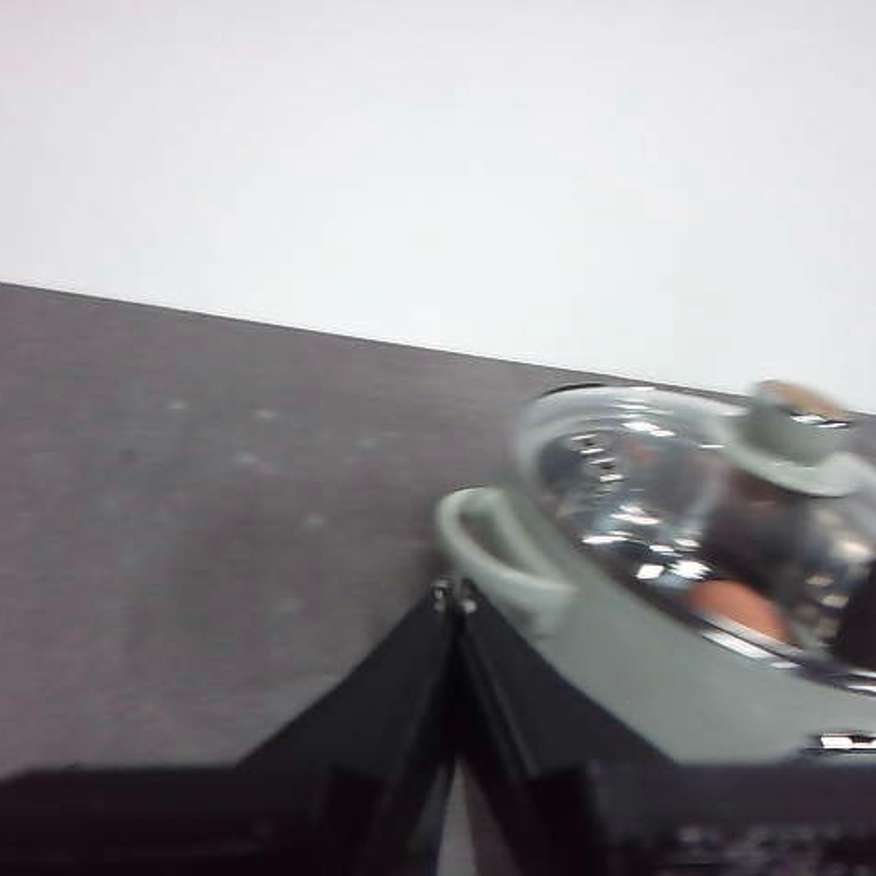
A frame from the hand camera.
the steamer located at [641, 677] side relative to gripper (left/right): right
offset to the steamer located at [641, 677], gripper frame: right 0.070 m / down 0.119 m / forward 0.143 m
